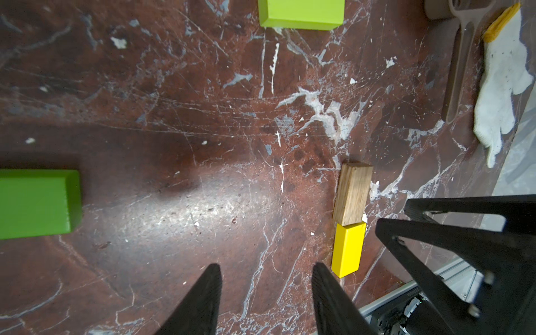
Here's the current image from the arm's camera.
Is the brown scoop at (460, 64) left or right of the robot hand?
I'm going with right.
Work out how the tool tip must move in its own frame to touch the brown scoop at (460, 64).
The gripper should go 0.206 m to the right, 0.090 m up and 0.160 m forward.
